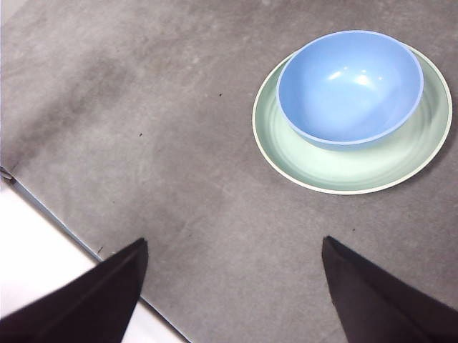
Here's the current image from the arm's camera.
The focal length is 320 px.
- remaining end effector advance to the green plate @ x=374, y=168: 207 mm
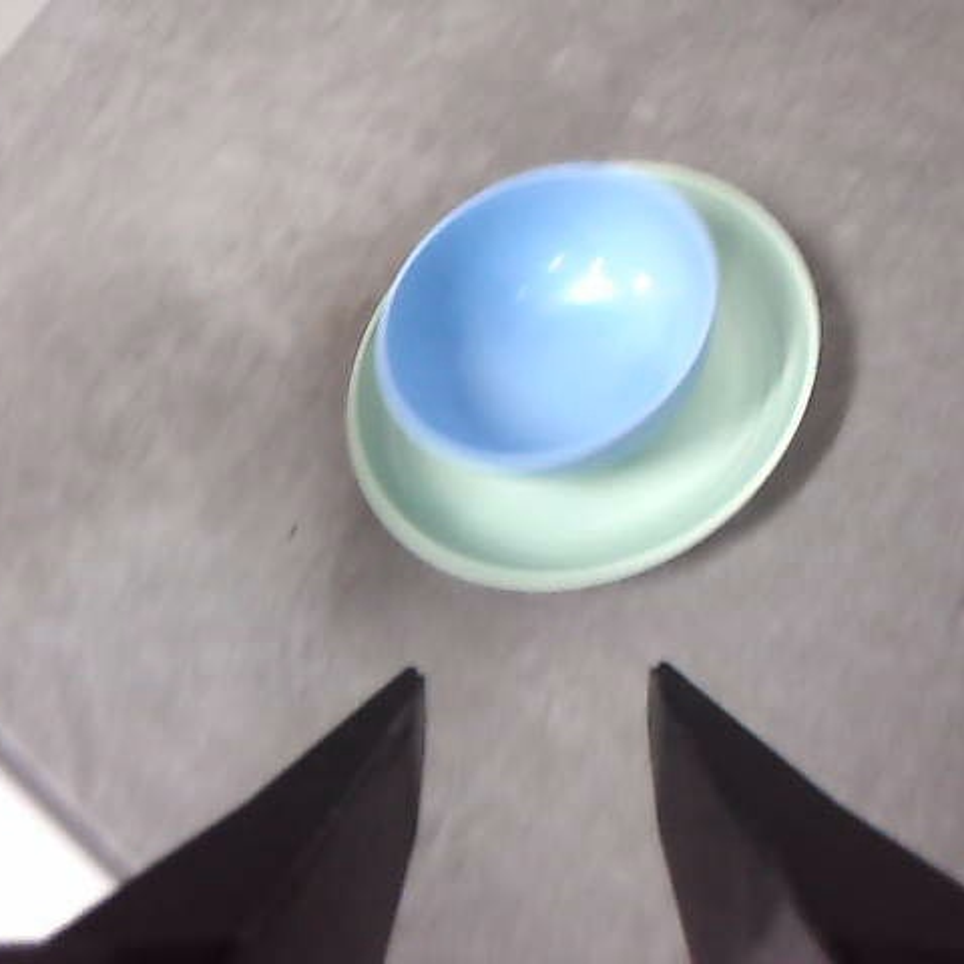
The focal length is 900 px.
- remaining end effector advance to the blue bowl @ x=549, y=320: 287 mm
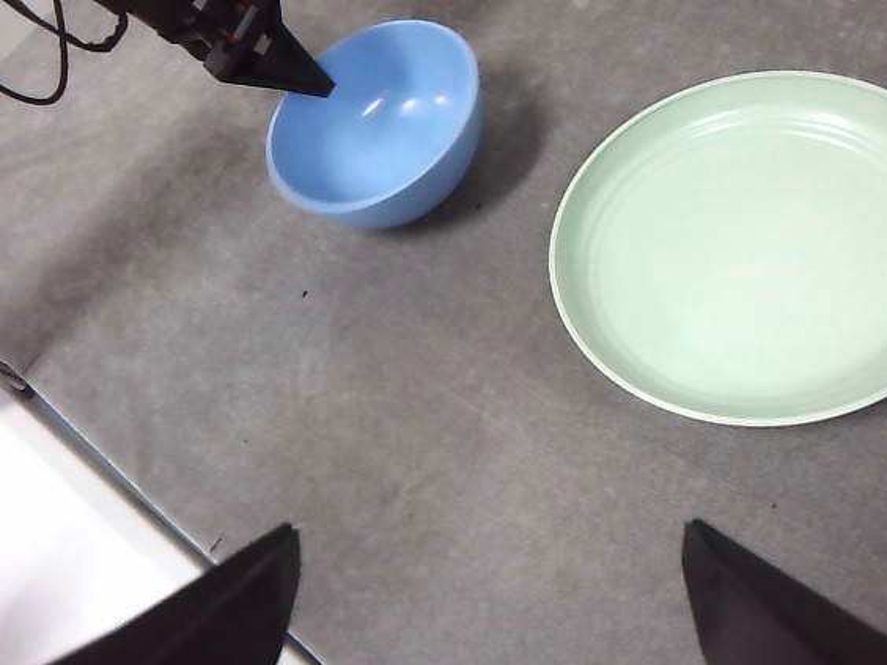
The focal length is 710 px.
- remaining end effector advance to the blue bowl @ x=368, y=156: 383 mm
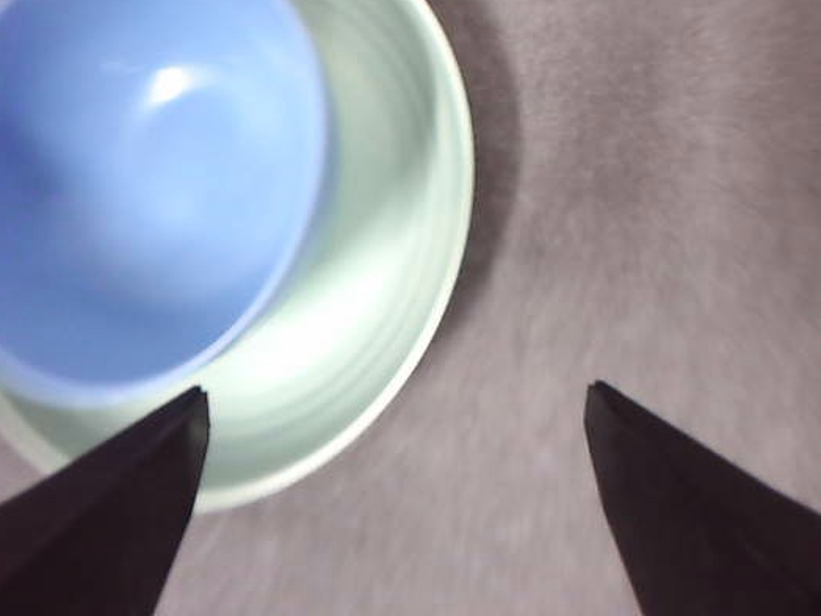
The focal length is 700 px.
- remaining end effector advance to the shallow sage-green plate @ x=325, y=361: 103 mm
